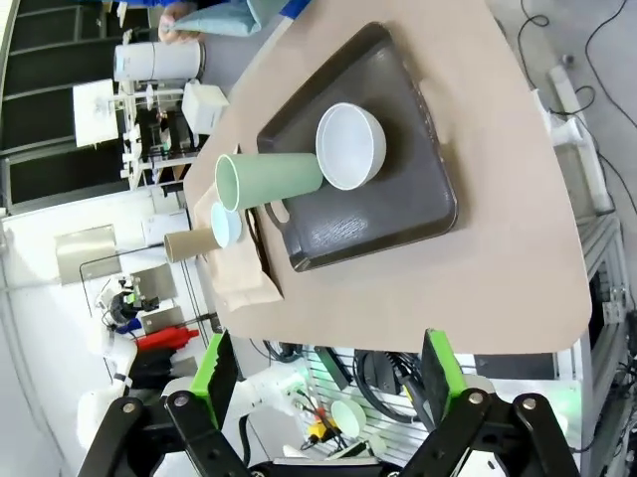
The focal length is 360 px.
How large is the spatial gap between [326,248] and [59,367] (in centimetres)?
457.0

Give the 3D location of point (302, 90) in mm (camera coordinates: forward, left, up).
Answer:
(549, 35, 251)

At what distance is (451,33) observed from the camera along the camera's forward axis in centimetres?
35.1

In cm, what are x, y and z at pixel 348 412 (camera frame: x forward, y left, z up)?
(88.7, -6.7, -44.3)

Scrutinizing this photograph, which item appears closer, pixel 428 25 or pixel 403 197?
pixel 428 25

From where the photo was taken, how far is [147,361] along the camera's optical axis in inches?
156.12

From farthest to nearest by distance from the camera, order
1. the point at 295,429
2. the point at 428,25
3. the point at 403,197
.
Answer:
the point at 295,429, the point at 403,197, the point at 428,25

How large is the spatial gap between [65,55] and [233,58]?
9.909 ft

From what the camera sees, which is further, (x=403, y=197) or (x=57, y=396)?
(x=57, y=396)

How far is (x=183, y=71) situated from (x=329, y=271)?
317.1 cm

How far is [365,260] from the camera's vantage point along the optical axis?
0.56m

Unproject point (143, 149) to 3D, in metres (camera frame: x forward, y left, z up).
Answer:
(2.915, 1.621, 0.869)

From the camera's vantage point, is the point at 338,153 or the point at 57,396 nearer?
the point at 338,153

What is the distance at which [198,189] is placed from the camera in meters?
1.15

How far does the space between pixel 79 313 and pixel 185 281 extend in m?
1.51

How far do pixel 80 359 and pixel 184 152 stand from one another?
9.425 ft

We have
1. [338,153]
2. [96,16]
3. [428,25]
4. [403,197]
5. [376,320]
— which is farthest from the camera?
[96,16]

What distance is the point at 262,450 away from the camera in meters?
4.37

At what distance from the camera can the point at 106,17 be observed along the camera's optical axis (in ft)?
12.10

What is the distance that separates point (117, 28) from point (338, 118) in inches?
206.40

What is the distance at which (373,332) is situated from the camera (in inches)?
23.06

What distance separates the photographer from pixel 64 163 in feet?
12.18

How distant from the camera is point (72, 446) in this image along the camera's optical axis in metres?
3.34
